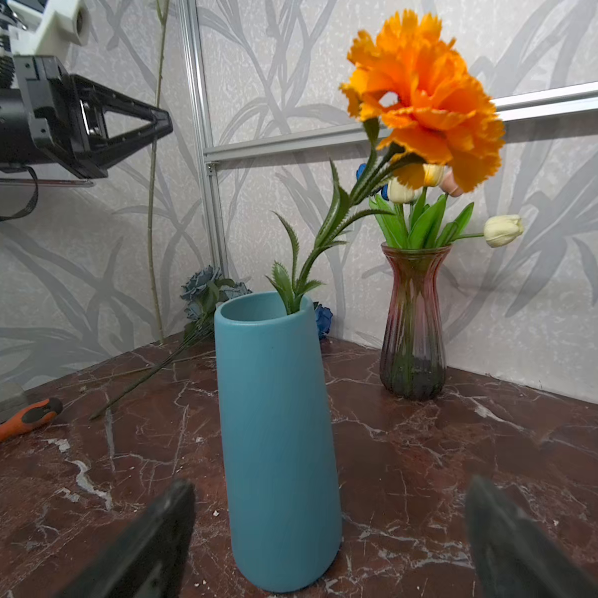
### If the gripper ignored the item closer to the image's bottom edge, which of the orange marigold or the blue vase would it pick?
the orange marigold

### Name the side of the orange marigold where the blue vase isn't, left or right.
right

### If the photo were mistakenly rotated 180 degrees and then flipped left-to-right, which side of centre would the orange marigold be on, right or left?
right

### If rows were numbered upward starting from the bottom edge, which of the orange marigold or the blue vase would be in a lower-numbered row?
the blue vase

